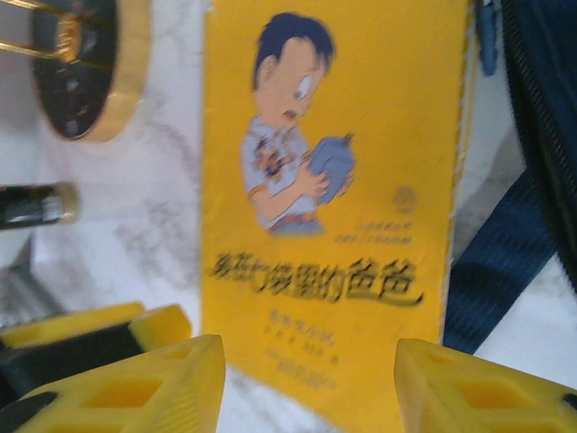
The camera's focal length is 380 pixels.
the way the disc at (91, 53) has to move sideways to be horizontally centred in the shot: right.
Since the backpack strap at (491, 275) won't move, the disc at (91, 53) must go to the right in the image to meet it.
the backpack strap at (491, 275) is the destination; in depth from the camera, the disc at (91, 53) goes closer
